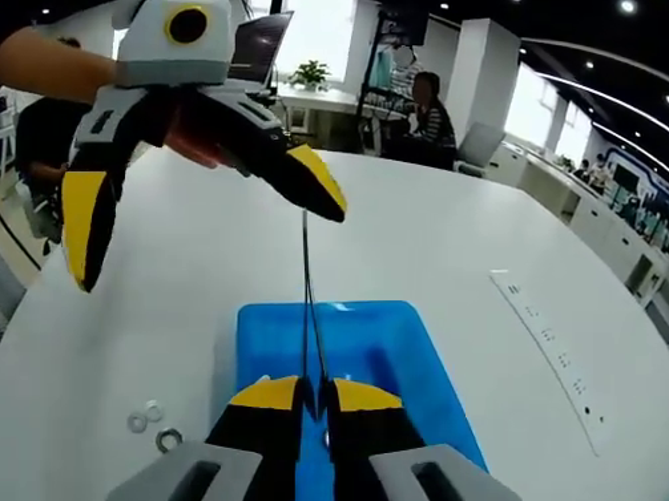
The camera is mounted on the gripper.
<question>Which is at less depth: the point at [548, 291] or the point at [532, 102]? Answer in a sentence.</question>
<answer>Looking at the point at [548, 291] and the point at [532, 102], what sits nearer the lens is the point at [548, 291].</answer>
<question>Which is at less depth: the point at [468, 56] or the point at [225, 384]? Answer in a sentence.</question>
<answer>Looking at the point at [468, 56] and the point at [225, 384], what sits nearer the lens is the point at [225, 384].</answer>
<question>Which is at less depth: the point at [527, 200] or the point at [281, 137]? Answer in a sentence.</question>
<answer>Looking at the point at [527, 200] and the point at [281, 137], what sits nearer the lens is the point at [281, 137].</answer>
